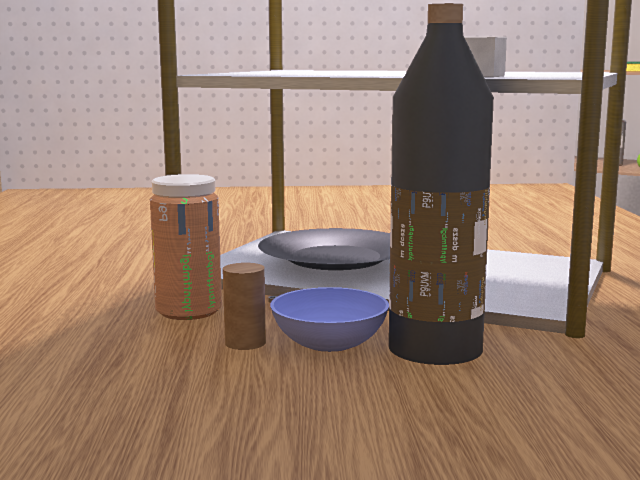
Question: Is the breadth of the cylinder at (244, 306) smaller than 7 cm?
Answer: Yes

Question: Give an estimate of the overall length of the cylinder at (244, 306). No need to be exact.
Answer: Approximately 8 cm.

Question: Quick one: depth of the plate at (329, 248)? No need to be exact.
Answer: That's 109 cm.

